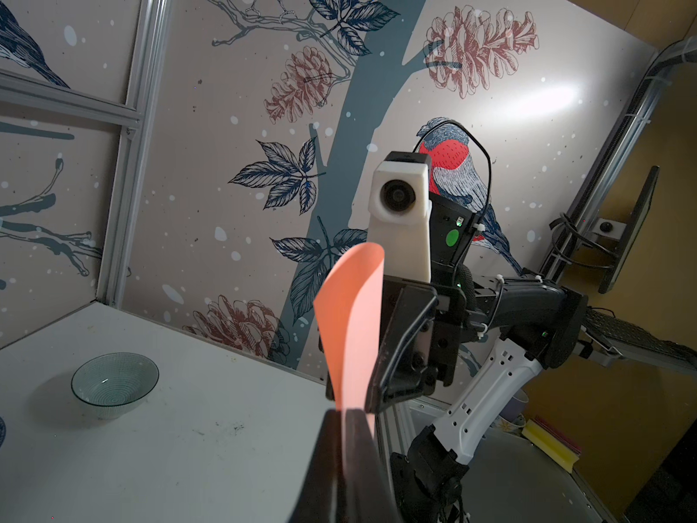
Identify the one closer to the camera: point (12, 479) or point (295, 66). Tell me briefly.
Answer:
That's point (12, 479).
